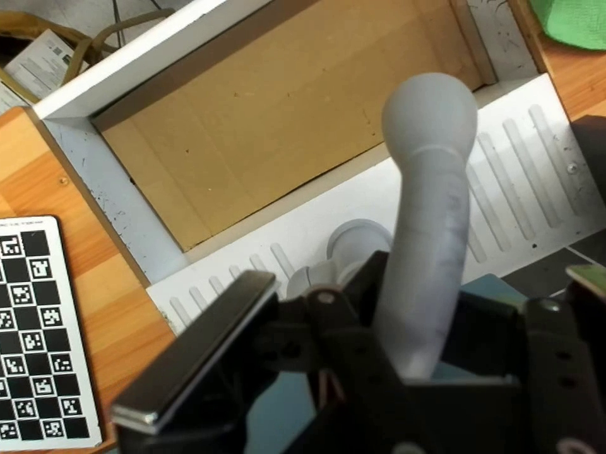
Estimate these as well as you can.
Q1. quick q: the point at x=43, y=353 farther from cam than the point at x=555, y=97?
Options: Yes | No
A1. Yes

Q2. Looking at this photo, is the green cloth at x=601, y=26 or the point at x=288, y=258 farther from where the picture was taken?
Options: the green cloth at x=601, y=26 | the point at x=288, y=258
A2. the point at x=288, y=258

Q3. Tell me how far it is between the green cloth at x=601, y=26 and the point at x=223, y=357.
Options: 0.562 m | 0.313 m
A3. 0.313 m

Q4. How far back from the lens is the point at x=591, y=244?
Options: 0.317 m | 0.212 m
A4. 0.317 m

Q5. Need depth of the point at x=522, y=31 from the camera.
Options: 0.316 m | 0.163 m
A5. 0.316 m

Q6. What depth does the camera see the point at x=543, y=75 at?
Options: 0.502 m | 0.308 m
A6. 0.308 m

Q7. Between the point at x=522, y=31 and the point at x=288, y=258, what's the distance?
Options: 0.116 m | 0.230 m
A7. 0.230 m

